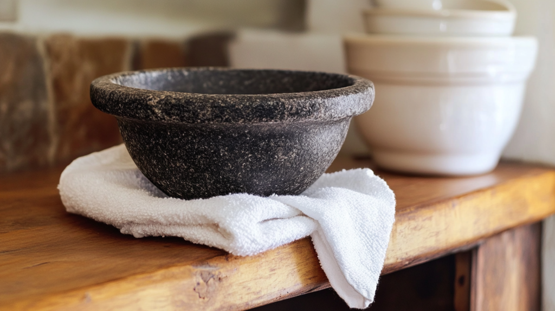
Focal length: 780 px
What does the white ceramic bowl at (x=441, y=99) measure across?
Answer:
Approximately 18.1 centimetres
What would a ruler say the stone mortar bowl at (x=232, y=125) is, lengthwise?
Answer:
Approximately 21.2 centimetres
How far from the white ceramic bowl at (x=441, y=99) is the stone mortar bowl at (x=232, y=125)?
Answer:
Approximately 32.4 centimetres
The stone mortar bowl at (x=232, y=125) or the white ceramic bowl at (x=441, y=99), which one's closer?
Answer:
The stone mortar bowl
